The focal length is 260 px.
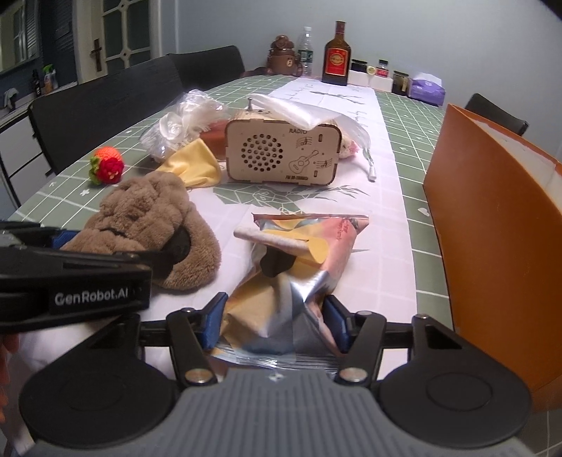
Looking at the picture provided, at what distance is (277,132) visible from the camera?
0.236 metres

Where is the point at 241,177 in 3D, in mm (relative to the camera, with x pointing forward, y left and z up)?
(270, 38, 62)

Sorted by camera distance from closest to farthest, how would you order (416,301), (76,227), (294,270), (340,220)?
(294,270) → (340,220) → (416,301) → (76,227)

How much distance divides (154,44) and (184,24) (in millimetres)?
204

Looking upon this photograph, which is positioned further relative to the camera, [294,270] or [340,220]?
[340,220]

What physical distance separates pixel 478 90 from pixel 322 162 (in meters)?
1.097

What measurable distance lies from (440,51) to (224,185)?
1089 millimetres

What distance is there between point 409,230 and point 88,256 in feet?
0.828

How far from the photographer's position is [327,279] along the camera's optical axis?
122mm

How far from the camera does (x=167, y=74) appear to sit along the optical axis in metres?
0.527

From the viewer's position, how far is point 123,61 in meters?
1.178

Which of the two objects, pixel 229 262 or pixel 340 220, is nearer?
pixel 340 220

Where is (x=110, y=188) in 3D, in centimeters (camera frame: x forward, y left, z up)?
(26.6, 20.0, 5.8)

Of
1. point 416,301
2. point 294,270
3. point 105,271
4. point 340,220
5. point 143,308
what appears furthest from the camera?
point 416,301

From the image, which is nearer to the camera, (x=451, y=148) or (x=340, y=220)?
(x=340, y=220)

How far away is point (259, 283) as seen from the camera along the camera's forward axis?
5.01 inches

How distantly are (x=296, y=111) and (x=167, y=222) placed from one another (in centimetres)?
14.8

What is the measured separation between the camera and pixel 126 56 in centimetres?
114.5

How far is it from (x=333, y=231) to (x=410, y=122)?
559 millimetres

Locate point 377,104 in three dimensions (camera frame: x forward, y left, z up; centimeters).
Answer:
(63.2, -28.1, 36.9)

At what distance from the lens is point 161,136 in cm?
25.9

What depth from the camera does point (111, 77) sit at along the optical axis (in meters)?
0.394

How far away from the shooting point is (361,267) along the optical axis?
196 millimetres
